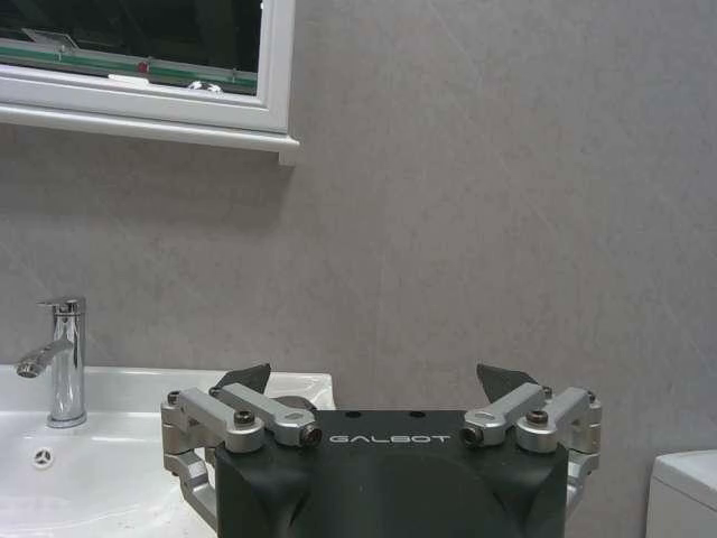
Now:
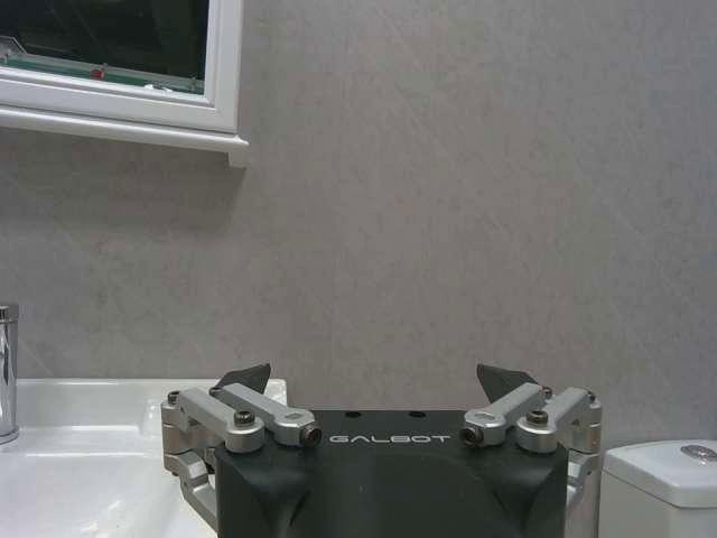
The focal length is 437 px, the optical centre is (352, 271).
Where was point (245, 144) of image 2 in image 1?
[296, 143]
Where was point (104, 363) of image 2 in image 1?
[161, 354]
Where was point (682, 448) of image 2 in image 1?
out of view
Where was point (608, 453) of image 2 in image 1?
[659, 459]
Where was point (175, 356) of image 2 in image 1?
[226, 349]
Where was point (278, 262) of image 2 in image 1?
[325, 259]
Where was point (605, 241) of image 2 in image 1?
[661, 240]
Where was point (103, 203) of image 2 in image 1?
[160, 201]
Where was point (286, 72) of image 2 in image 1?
[334, 70]
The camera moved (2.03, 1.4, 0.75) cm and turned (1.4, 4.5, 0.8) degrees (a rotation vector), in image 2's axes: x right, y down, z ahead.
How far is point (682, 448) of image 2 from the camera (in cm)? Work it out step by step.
In image 1: out of view, so can't triangulate
Estimated depth ≈ 90.2 cm
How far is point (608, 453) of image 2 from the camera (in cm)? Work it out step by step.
In image 1: (659, 459)
Lens distortion: small
With the camera's turn undone = (659, 459) rotated by (-1.4, -4.5, -0.8) degrees = (616, 458)
Disparity in x = 616 - 608 = 8 px, too small to triangulate
Estimated depth ≈ 88.9 cm
